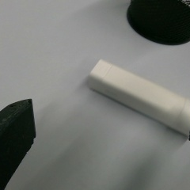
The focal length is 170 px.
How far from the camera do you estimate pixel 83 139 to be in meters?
0.127

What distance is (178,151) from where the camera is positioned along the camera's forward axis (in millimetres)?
125

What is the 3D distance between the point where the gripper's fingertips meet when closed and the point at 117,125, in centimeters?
2.7

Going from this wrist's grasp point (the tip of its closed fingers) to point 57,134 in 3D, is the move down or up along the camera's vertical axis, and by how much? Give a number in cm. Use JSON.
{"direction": "down", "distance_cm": 2.2}

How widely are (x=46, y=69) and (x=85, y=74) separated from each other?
3.6cm

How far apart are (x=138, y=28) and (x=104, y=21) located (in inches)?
1.58

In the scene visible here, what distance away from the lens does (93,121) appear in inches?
5.30

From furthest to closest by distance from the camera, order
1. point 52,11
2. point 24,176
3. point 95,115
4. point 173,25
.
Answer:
1. point 52,11
2. point 173,25
3. point 95,115
4. point 24,176

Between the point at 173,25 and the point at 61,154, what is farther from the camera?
the point at 173,25

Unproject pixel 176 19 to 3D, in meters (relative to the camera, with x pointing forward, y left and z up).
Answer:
(0.156, -0.075, 0.069)

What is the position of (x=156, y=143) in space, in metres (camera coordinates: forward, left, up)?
(0.128, -0.046, -0.036)

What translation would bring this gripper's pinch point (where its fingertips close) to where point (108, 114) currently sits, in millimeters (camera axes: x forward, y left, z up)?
(25, 0, -8)

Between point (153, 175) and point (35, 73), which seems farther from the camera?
point (35, 73)

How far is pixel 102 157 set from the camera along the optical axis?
0.399 ft

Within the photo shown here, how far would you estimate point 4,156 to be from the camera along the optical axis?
6.3 cm

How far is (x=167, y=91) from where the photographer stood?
4.98 inches

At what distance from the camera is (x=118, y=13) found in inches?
7.96

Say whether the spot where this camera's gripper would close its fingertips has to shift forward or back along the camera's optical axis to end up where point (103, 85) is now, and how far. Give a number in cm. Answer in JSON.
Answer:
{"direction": "forward", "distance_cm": 2.1}

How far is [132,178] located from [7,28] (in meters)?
0.185

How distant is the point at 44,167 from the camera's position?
117 mm

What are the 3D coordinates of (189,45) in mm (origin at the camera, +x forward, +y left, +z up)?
(181, -101, 53)

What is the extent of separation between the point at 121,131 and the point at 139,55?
8.1 cm

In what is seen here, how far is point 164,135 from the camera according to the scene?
131 mm

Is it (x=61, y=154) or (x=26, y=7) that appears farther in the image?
(x=26, y=7)

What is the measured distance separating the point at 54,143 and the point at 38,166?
0.018 m

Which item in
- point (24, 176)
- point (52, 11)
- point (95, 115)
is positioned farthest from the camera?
point (52, 11)

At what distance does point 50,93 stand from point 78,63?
0.128ft
